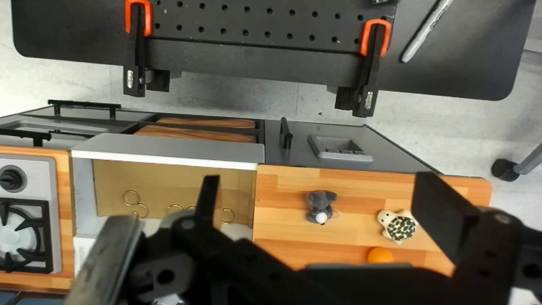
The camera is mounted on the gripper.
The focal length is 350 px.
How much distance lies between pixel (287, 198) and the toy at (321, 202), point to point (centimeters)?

6.4 centimeters or so.

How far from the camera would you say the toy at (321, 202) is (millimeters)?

About 588 millimeters.

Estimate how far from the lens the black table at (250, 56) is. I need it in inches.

That's 17.5 inches.

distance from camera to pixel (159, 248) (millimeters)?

That's 110 millimeters.

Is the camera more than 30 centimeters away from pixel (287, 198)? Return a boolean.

True

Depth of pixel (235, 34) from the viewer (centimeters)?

43.7 centimeters from the camera.

